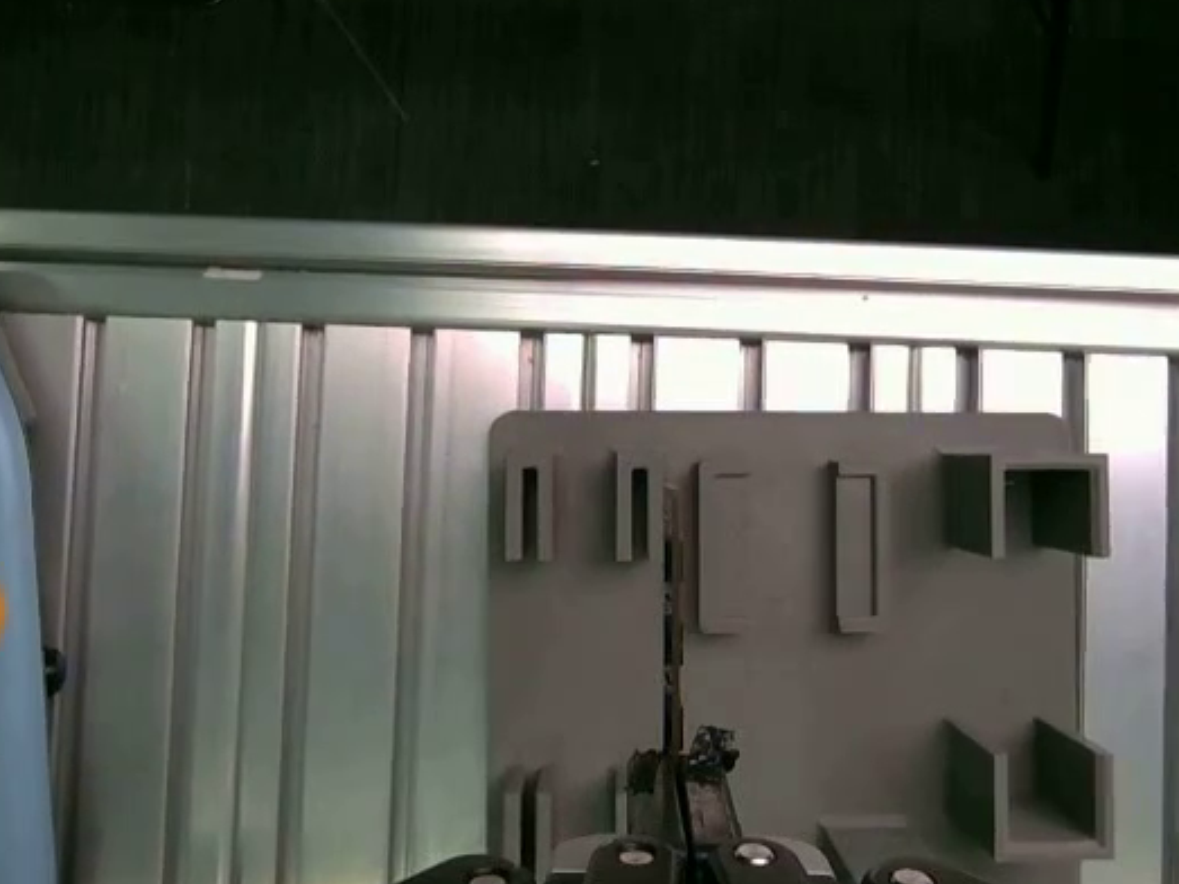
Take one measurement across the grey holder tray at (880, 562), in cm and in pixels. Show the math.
True size ≈ 20.8 cm
Edges: (489, 657), (1078, 662)
Size in the image = sqrt((1078 - 489)^2 + (662 - 657)^2) = 589 px
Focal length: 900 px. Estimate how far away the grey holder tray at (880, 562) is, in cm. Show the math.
Distance = focal length * true size / size in the image = 900 * 20.8 / 589 = 31.8 cm
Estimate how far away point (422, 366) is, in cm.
32.0
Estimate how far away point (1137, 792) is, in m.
0.317
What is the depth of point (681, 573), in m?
0.303
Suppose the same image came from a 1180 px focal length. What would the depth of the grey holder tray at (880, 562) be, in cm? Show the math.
Distance = focal length * true size / size in the image = 1180 * 20.8 / 589 = 41.7 cm
